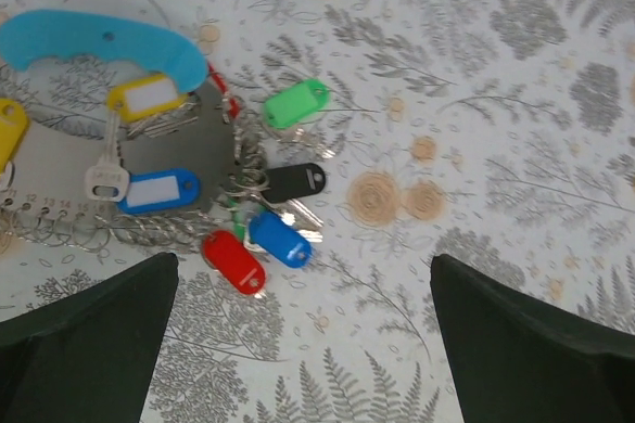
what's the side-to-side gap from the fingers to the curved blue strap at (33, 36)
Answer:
left 15.5 centimetres
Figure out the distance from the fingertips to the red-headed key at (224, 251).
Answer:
12.6 centimetres
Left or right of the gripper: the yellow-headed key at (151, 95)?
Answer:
left
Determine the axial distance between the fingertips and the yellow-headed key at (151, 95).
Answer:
13.9 centimetres
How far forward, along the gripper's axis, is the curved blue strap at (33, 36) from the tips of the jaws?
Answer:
14.8 centimetres
